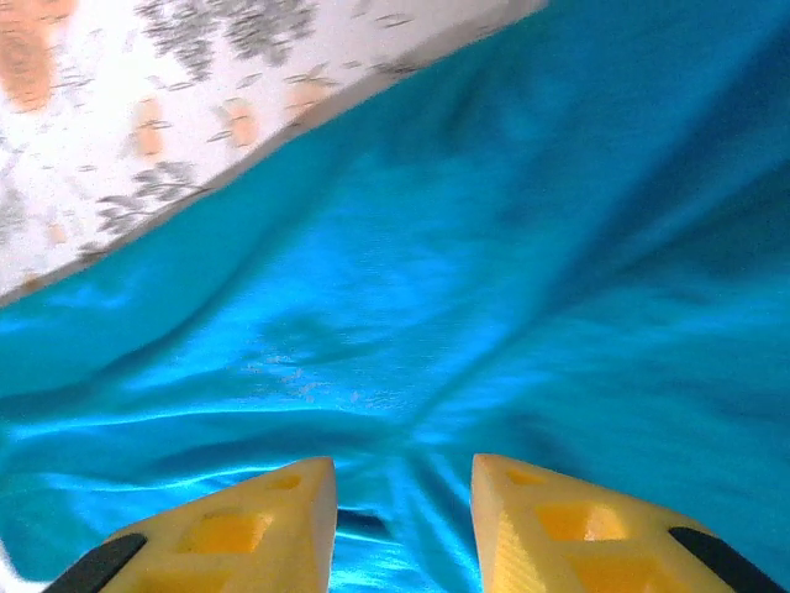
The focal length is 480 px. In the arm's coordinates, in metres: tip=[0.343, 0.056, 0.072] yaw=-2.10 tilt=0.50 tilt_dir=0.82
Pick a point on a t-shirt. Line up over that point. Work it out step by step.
T-shirt: at (407, 284)
Going straight down, the gripper lands at: (489, 365)
Gap right in the picture ≈ -0.024 m
Gap up in the picture ≈ 0.022 m
Picture right, in the arm's axes = (cos(yaw), sin(yaw)) = (cos(-2.10), sin(-2.10)) = (-0.505, -0.863)
Picture up, in the arm's axes = (-sin(yaw), cos(yaw)) = (0.863, -0.505)
Move = gap right · picture right + gap up · picture up = -0.024 · (-0.505, -0.863) + 0.022 · (0.863, -0.505) = (0.031, 0.010) m
Goal = tip + move = (0.343, 0.056) + (0.031, 0.010) = (0.374, 0.066) m
Length of the move = √(0.031² + 0.010²) = 0.033 m
Lined up to begin with (within 0.02 m)? 0.033 ≥ 0.02, so no
